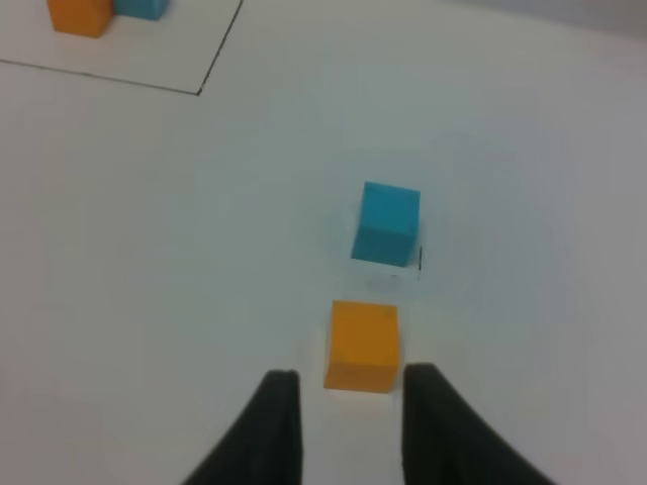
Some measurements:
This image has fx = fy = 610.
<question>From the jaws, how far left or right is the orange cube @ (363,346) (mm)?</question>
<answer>Right: 25 mm</answer>
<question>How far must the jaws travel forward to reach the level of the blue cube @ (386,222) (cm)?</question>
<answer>Roughly 28.5 cm</answer>
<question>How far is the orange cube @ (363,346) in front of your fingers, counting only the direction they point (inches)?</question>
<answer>Roughly 7.9 in</answer>
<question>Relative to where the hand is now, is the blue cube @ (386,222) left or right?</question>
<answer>Right</answer>
